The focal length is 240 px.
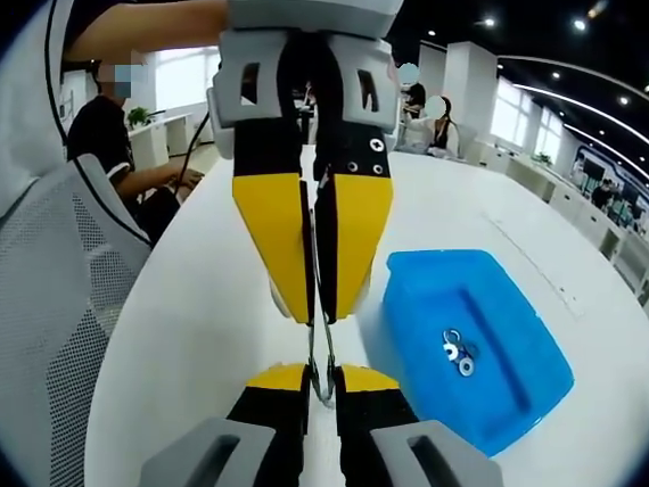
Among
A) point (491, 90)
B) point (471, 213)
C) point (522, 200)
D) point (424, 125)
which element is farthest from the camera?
point (491, 90)

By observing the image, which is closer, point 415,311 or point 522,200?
point 415,311

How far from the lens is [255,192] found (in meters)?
0.067

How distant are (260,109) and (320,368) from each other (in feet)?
0.529

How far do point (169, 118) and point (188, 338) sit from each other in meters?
4.114

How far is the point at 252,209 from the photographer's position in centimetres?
6.7

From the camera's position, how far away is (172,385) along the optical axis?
0.126 m

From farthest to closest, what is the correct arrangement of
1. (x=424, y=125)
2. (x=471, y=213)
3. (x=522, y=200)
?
(x=424, y=125)
(x=522, y=200)
(x=471, y=213)

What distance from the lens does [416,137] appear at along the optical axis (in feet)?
6.957

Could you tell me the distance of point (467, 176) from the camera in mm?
656

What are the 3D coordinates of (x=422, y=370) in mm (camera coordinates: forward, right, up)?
(135, 66, -84)

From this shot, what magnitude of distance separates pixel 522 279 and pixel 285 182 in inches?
13.97

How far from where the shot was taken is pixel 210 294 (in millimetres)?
205

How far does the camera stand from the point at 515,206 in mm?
513

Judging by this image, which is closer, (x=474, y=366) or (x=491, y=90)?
(x=474, y=366)

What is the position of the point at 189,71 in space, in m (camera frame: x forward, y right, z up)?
(3.043, -2.457, 3.213)

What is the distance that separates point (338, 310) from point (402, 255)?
0.132m

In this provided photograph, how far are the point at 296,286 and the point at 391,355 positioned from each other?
139 millimetres

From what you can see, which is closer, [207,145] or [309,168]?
[309,168]

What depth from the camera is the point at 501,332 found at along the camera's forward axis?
0.562ft

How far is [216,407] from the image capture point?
0.397 feet

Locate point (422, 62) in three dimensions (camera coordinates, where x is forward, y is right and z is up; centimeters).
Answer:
(333.9, 185.2, 350.8)

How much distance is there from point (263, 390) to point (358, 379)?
0.124ft
